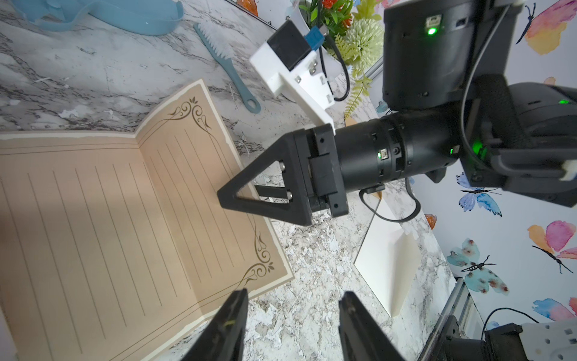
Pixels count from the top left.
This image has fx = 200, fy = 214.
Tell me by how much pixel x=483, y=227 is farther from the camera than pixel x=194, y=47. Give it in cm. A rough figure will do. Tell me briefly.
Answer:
About 29 centimeters further away.
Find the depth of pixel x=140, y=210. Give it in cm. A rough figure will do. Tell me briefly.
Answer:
Depth: 19 centimeters.
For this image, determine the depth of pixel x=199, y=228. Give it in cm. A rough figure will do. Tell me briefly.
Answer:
Close to 18 centimeters.
